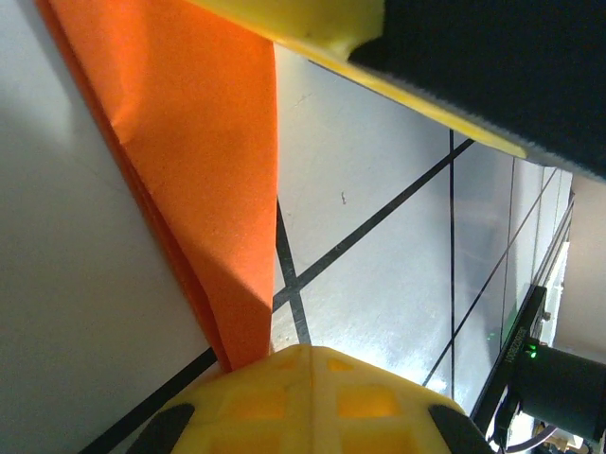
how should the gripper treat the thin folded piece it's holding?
hold it gently by the edge and move slowly so it doesn't crease or slip.
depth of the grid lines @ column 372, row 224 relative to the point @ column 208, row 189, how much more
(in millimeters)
49
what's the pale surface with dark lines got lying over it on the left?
a folded orange piece of material is over the pale surface.
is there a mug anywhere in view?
no, there's no mug
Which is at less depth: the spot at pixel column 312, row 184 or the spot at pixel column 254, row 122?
spot at pixel column 254, row 122
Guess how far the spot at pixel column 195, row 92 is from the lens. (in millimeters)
61
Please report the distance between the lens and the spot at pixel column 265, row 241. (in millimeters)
78
